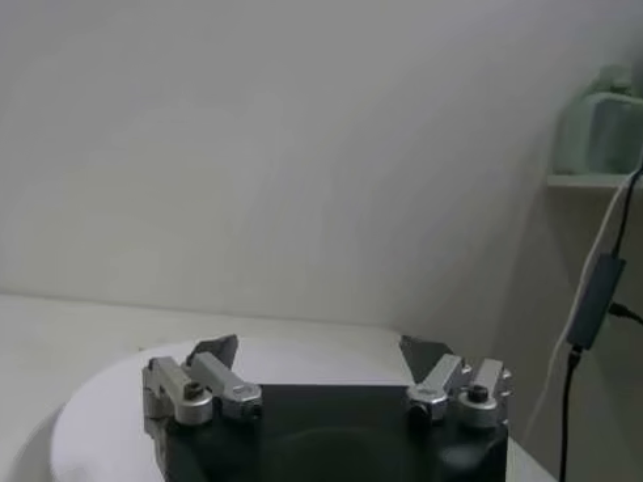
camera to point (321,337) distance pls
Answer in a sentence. In this image, the depth of point (321,337) is roughly 61.7 centimetres.
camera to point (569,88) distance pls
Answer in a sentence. In this image, the depth of point (569,88) is roughly 69.5 centimetres.
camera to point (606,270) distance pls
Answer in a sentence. In this image, the depth of point (606,270) is roughly 53.7 centimetres.
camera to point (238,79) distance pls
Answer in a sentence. In this image, the depth of point (238,79) is roughly 58.3 centimetres.
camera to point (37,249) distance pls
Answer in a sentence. In this image, the depth of point (37,249) is roughly 56.4 centimetres.
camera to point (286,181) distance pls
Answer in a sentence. In this image, the depth of point (286,181) is roughly 62.1 centimetres.
